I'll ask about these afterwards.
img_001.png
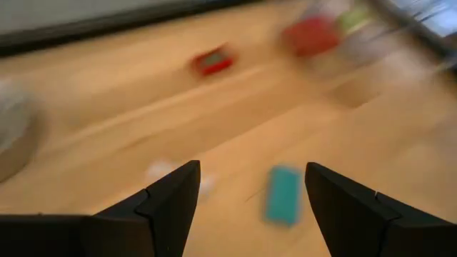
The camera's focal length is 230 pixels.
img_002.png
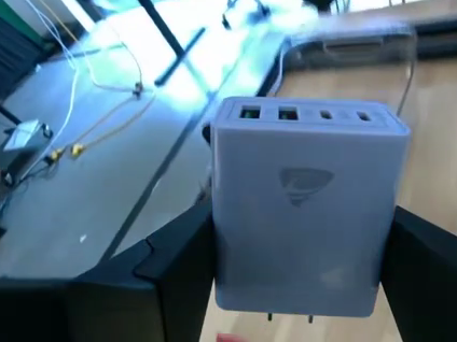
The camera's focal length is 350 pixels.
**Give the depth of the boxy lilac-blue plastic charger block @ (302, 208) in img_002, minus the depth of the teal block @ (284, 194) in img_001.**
-17.7 centimeters

